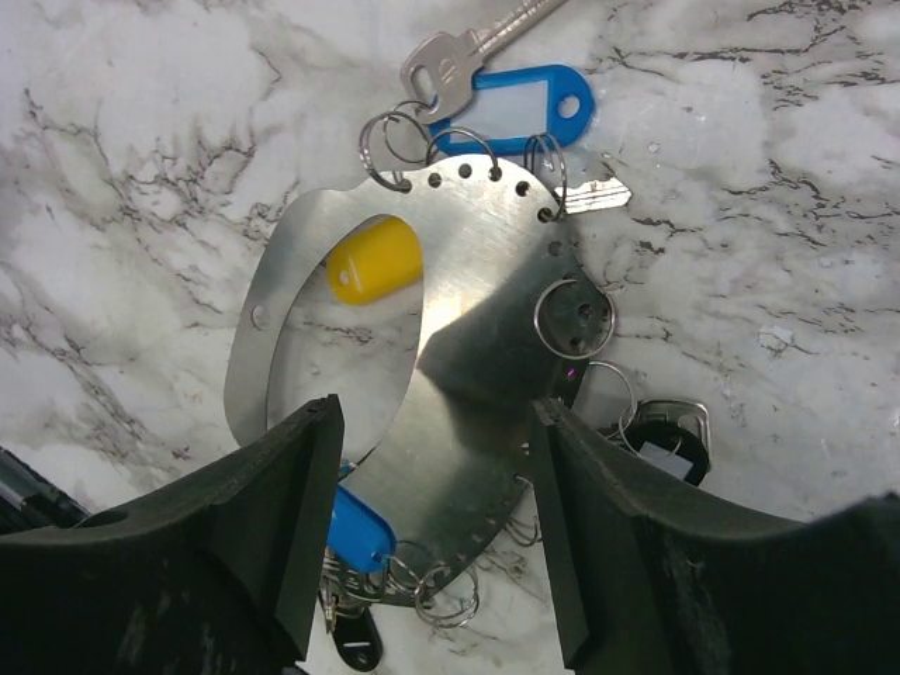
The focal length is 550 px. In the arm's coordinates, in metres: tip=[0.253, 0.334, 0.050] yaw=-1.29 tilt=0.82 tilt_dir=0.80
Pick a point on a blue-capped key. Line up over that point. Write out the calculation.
Blue-capped key: at (564, 85)
Where the gripper would land: (472, 391)
Gap right in the picture: about 0.026 m
Gap up in the picture: about 0.086 m
Picture right, in the arm's axes = (cos(yaw), sin(yaw)) = (cos(-1.29), sin(-1.29)) = (0.277, -0.961)
Picture up, in the arm's axes = (-sin(yaw), cos(yaw)) = (0.961, 0.277)
Move = gap right * picture right + gap up * picture up = 0.026 * (0.277, -0.961) + 0.086 * (0.961, 0.277) = (0.090, -0.001) m
Target = tip + move = (0.253, 0.334) + (0.090, -0.001) = (0.343, 0.333) m
Length of the move = sqrt(0.090^2 + (-0.001)^2) = 0.090 m
Lined up before the move (within 0.02 m)? 0.090 >= 0.02, so no
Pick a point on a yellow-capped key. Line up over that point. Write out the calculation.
Yellow-capped key: at (373, 263)
Where the gripper would land: (472, 391)
Gap right in the picture: about -0.038 m
Gap up in the picture: about 0.039 m
Picture right, in the arm's axes = (cos(yaw), sin(yaw)) = (cos(-1.29), sin(-1.29)) = (0.277, -0.961)
Picture up, in the arm's axes = (-sin(yaw), cos(yaw)) = (0.961, 0.277)
Move = gap right * picture right + gap up * picture up = -0.038 * (0.277, -0.961) + 0.039 * (0.961, 0.277) = (0.027, 0.047) m
Target = tip + move = (0.253, 0.334) + (0.027, 0.047) = (0.280, 0.381) m
Length of the move = sqrt(0.027^2 + 0.047^2) = 0.054 m
Lined up before the move (within 0.02 m)? 0.054 >= 0.02, so no
